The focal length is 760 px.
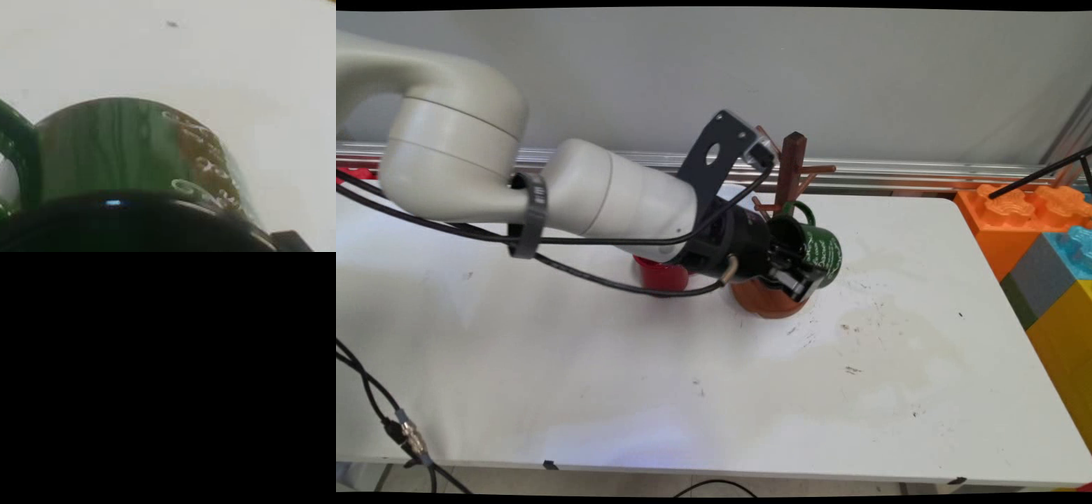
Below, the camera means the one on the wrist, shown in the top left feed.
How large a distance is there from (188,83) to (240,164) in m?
0.074

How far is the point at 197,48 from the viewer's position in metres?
0.566

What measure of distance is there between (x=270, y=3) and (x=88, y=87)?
17.7 cm

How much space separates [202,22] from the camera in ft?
1.918

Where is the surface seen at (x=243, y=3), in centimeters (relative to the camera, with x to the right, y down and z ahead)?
(6.0, -9.7, 60.6)

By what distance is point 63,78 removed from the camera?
1.721ft

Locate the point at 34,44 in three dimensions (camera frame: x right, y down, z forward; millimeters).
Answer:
(-95, -58, 539)

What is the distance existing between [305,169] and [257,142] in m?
0.037

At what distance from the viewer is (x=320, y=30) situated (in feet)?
1.973

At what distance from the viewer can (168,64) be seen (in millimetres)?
551

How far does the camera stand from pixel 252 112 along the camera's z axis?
536 mm

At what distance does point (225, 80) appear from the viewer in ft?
1.805

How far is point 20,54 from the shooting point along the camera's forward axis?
531mm

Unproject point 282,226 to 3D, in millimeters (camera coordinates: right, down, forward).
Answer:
(73, 64, 481)

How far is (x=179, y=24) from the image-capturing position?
1.897 feet
